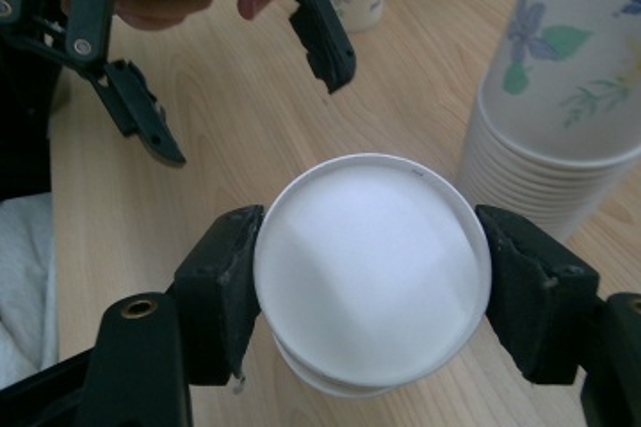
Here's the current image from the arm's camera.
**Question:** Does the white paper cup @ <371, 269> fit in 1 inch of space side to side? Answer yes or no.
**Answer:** No.

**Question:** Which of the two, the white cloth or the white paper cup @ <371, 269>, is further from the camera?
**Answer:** The white cloth.

